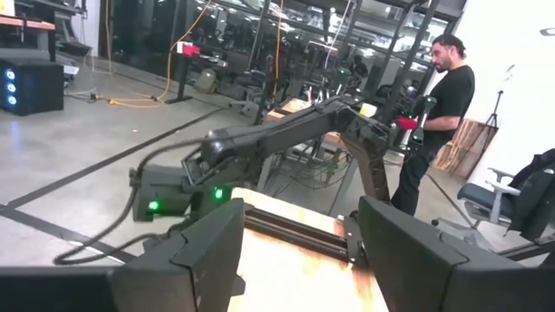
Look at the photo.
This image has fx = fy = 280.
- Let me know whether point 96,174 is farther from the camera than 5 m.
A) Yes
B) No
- B
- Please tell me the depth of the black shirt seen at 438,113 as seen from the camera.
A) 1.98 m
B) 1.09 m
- A
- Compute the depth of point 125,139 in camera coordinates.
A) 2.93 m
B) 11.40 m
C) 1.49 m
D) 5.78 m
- A
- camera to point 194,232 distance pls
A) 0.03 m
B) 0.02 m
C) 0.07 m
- C
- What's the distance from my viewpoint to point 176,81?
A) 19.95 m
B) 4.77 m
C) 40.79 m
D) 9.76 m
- B
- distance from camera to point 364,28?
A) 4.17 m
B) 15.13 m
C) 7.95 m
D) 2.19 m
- A
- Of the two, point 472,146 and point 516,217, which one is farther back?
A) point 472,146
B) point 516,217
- A
